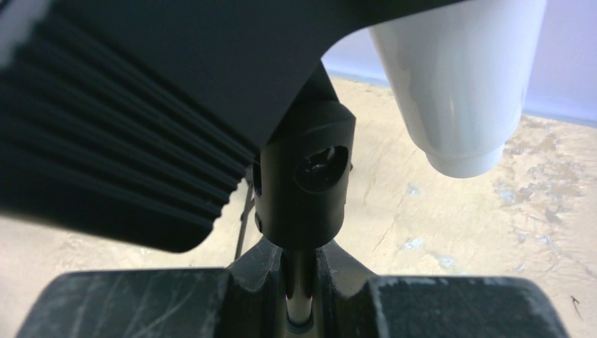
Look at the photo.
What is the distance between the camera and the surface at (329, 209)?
79 millimetres
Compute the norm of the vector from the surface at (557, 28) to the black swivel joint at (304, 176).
470 millimetres
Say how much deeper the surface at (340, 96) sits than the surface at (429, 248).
149 millimetres
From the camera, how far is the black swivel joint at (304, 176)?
71 millimetres
